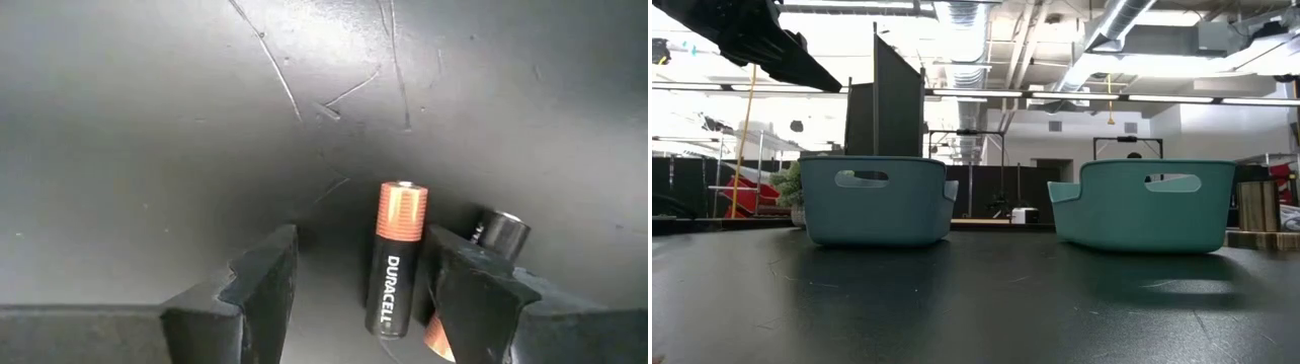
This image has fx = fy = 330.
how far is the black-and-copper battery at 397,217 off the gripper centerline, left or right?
0.011 m right
